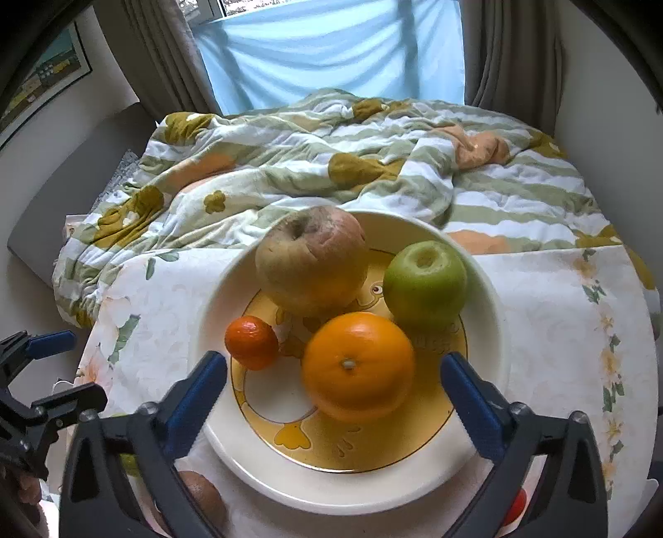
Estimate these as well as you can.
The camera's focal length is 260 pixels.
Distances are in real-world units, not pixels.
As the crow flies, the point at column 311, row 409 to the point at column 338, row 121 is thirty-five inches.
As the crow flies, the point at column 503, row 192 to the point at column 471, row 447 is twenty-four inches.
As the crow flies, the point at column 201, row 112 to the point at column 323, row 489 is sixty-one inches.
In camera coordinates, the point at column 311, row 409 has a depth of six inches.
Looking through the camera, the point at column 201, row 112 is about forty inches away.
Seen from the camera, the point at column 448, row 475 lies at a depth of three inches.
